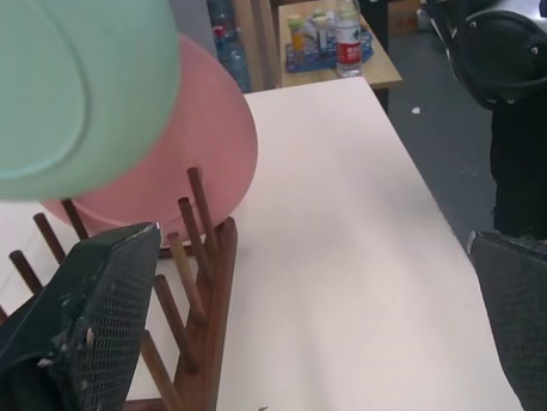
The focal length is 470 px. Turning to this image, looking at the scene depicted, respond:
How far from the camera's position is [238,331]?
1.070ft

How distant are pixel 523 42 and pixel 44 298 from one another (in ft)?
1.096

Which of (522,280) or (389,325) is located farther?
(389,325)

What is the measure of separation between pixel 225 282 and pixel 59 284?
28.1 cm

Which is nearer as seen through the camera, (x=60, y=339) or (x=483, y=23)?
(x=60, y=339)

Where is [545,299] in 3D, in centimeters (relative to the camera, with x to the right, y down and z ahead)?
(4.4, 1.5, 7.4)

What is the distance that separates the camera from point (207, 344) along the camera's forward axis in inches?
11.77

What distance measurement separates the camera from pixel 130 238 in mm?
87

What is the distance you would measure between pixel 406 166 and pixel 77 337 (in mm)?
434

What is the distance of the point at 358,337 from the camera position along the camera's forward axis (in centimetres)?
31.0

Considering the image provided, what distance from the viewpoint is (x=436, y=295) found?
0.328m

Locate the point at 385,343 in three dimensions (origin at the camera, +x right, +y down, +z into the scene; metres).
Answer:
(0.073, 0.090, 0.303)

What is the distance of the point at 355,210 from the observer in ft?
1.366

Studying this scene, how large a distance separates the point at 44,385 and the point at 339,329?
0.274 meters

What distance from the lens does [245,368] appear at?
0.986ft

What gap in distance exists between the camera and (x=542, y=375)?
74 mm

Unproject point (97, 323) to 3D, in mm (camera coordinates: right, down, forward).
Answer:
(-26, 17, 69)

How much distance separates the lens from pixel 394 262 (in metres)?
0.361

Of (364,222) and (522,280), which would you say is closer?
(522,280)

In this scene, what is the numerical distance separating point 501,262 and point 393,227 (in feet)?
1.008
